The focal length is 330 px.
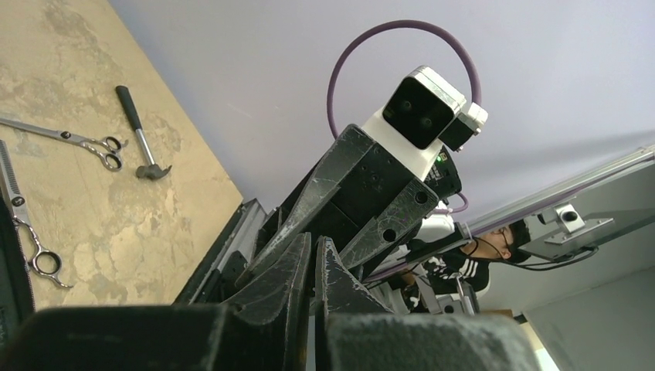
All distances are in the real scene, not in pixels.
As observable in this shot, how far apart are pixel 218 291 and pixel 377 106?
1.532ft

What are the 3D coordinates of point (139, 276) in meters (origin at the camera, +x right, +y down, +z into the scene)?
(-0.246, 0.112, 0.419)

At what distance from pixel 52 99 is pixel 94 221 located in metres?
0.17

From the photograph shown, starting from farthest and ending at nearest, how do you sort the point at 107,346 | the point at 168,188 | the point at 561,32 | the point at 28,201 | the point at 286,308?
the point at 561,32
the point at 168,188
the point at 28,201
the point at 286,308
the point at 107,346

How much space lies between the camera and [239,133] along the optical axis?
2.404ft

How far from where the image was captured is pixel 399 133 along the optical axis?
243mm

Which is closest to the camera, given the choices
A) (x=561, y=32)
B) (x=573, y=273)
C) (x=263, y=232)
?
(x=263, y=232)

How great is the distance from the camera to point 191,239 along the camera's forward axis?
1.773 ft

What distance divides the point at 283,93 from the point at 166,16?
0.871 ft

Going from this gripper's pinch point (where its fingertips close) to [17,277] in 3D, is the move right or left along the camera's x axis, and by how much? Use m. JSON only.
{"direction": "left", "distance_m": 0.263}

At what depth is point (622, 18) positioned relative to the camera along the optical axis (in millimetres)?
597

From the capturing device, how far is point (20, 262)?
0.29 m

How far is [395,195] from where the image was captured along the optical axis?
218 mm

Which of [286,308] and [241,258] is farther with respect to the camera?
[241,258]

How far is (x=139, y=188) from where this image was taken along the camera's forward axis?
48.3 cm

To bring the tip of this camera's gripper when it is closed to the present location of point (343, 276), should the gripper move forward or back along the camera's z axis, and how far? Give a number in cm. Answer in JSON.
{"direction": "back", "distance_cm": 5.3}

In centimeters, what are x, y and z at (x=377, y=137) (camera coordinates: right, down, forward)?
(3.2, -3.7, 24.1)

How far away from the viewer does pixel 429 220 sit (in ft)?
1.61

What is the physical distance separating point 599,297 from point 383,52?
3.32m

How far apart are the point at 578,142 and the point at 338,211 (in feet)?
2.30

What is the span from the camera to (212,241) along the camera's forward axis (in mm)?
588

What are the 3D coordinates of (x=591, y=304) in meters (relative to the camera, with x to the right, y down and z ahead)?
(2.230, 0.997, 2.827)

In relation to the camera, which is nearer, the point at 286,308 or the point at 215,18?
the point at 286,308

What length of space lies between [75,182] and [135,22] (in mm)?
417

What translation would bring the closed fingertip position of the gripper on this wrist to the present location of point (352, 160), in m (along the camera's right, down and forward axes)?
(0.021, -0.042, 0.067)

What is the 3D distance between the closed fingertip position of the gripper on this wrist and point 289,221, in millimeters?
39

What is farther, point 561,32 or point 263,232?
point 561,32
